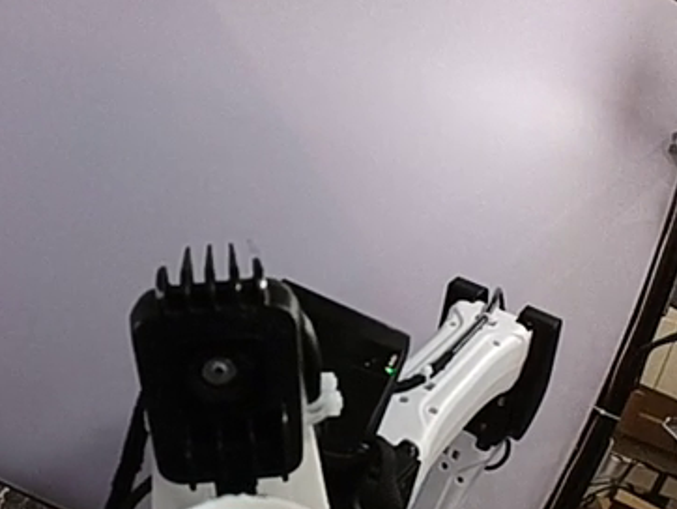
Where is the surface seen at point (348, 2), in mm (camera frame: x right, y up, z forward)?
(20, 309, 755)

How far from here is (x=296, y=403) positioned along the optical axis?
0.144 m

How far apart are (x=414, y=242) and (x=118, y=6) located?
474mm

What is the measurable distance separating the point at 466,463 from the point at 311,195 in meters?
0.385

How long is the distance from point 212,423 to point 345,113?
66.0 centimetres

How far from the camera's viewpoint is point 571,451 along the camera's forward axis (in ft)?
2.663

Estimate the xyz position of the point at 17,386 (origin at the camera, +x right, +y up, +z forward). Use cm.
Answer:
(-42.3, -17.5, 76.6)

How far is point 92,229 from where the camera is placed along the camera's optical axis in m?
0.755

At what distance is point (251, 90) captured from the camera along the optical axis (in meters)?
0.758

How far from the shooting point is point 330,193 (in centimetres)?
77.1

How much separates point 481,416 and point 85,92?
0.600 m

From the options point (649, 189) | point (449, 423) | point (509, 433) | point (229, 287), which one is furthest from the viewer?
point (649, 189)

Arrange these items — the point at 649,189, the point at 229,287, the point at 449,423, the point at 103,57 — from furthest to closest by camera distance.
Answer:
the point at 649,189, the point at 103,57, the point at 449,423, the point at 229,287

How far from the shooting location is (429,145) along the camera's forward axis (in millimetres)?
773

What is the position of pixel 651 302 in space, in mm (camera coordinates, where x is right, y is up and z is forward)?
(424, -58, 798)

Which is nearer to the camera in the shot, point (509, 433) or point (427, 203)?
point (509, 433)

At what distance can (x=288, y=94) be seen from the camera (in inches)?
29.94

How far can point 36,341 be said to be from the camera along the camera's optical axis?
76.3 cm

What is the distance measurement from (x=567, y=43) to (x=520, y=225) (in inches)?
9.64

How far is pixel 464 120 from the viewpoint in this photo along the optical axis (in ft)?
2.539

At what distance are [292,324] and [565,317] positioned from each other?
73.2 centimetres

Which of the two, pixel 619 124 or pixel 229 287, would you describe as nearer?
pixel 229 287
